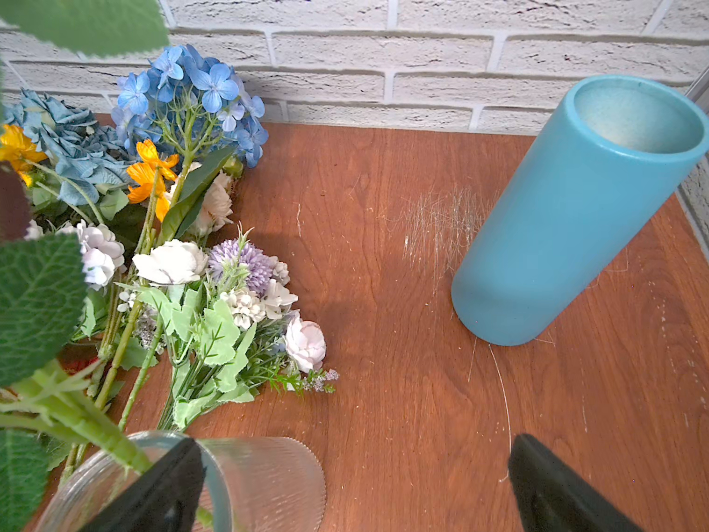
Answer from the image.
If the green stem at column 156, row 337 is towed to the left on screen, is it being pulled toward the teal cylinder vase at column 524, row 246?
No.
If the image gets a direction arrow showing which way the white bloom at column 175, row 262 must move to reach the gripper, does it point right or left?
Right.
If this shot were printed on clear film and looked at from the front, would the teal cylinder vase at column 524, row 246 appear on the right or left of the green stem at column 156, row 337?
Right.
Sweeping upward from the bottom border of the picture, would the green stem at column 156, row 337 be reached before the teal cylinder vase at column 524, row 246?
Yes.
